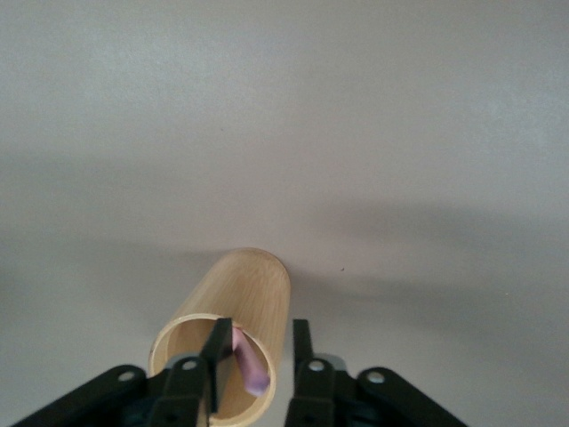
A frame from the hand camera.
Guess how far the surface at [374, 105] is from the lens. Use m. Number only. 0.282
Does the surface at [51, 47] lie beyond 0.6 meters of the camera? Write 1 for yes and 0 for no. 0
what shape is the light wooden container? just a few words a hollow cylinder
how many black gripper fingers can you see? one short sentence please there are two black gripper fingers.
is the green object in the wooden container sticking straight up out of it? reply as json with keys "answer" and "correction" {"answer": "no", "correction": "the object in the container is pink, not green, and it's lying inside the tipped-over container"}
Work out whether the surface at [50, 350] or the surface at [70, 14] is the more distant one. surface at [50, 350]
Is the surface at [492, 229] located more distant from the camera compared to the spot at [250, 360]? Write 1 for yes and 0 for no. 1
